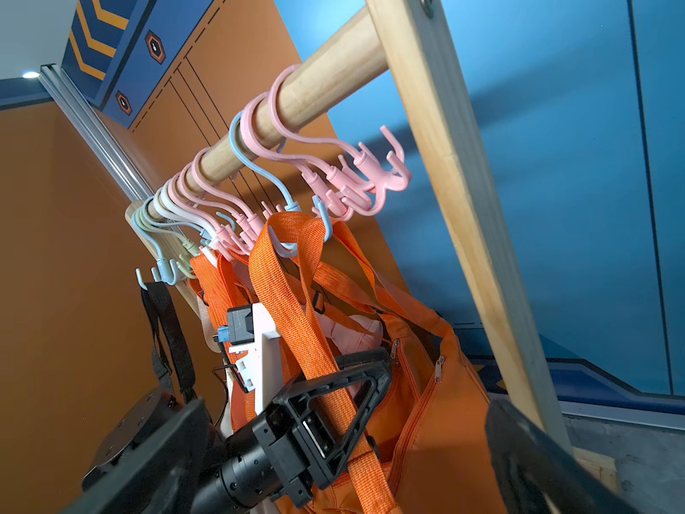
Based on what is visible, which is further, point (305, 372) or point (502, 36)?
point (502, 36)

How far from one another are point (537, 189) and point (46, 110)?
3.288 feet

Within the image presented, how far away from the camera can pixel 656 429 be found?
1.309ft

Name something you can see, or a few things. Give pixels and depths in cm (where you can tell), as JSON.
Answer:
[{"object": "light blue plastic hook", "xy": [290, 205]}, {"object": "wide orange woven strap", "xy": [287, 290], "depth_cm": 24.3}]

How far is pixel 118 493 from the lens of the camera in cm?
6.2

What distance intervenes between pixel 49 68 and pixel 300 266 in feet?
2.800

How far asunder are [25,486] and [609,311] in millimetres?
1051

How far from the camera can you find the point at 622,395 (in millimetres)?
447

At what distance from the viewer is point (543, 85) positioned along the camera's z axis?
11.83 inches

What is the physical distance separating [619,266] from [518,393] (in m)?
0.296

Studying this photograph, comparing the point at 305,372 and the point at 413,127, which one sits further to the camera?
the point at 305,372

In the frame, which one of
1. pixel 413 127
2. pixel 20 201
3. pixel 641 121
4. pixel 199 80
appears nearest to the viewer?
pixel 413 127

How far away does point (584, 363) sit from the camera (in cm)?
45.4

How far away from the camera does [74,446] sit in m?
0.627

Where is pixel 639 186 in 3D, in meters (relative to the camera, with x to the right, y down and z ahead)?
(0.325, -0.072, 0.308)

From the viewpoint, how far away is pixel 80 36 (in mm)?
580

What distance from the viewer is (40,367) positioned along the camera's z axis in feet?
1.991

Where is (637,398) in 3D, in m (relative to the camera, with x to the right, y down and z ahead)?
(0.451, 0.201, 0.435)
